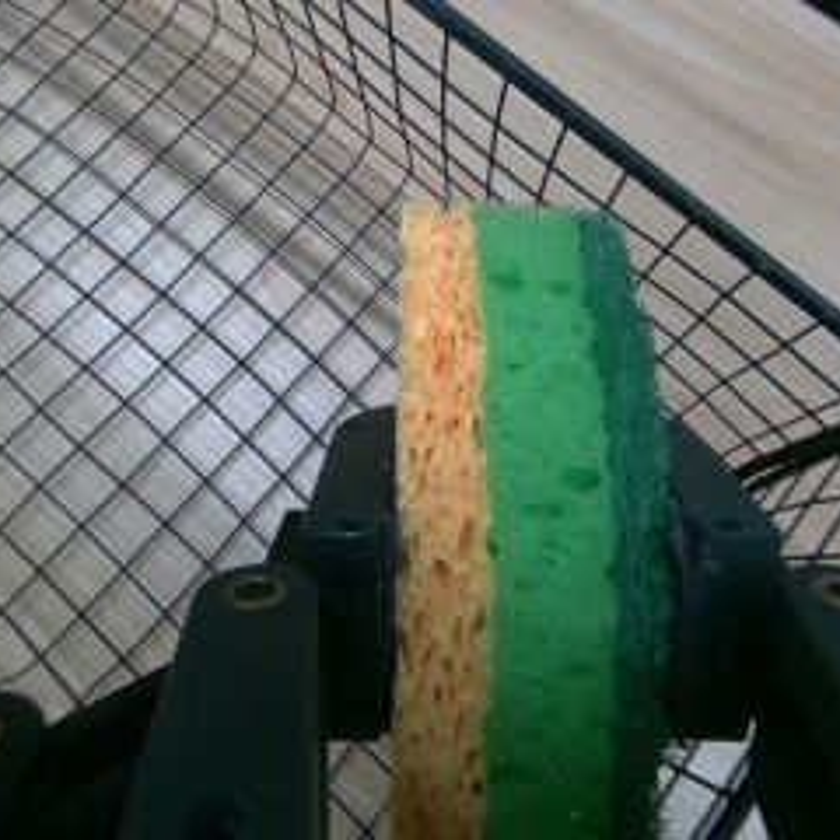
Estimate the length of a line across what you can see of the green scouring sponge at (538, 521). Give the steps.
True size: about 2.7 cm
Edge pixels: (400, 521), (663, 521)
Size in the image = 663 - 400 = 263 px
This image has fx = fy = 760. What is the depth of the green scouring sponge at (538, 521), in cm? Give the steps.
Distance from the camera = focal length * true size / size in the image = 760 * 2.7 / 263 = 7.8 cm
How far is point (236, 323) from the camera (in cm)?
18.4
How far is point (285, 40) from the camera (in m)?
0.203
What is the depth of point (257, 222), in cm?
19.1
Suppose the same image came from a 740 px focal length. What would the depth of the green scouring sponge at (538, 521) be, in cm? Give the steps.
Distance from the camera = focal length * true size / size in the image = 740 * 2.7 / 263 = 7.6 cm
